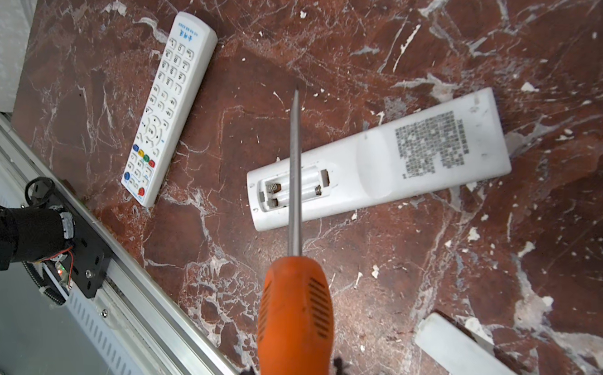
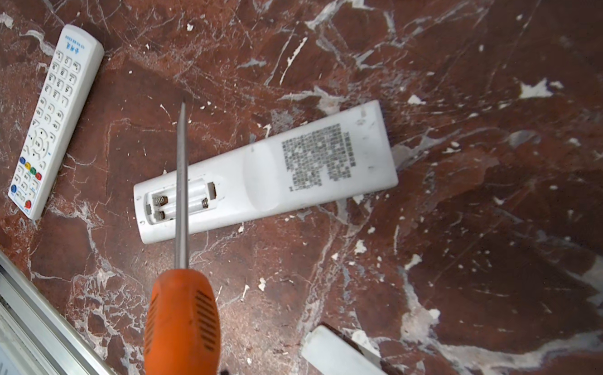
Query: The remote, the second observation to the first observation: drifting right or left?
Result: right
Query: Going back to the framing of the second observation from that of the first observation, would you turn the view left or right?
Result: right
